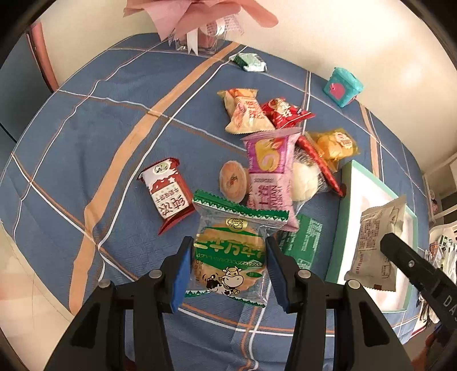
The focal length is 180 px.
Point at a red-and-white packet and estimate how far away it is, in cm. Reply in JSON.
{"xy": [167, 191], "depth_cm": 17.7}
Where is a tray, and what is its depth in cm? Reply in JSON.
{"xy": [349, 195], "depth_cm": 20.9}
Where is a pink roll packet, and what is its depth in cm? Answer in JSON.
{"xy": [270, 173], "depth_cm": 15.7}
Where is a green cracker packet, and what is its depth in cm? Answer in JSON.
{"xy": [232, 251], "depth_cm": 10.6}
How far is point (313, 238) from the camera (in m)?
0.18
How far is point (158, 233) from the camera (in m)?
0.18
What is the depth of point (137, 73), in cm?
27.0
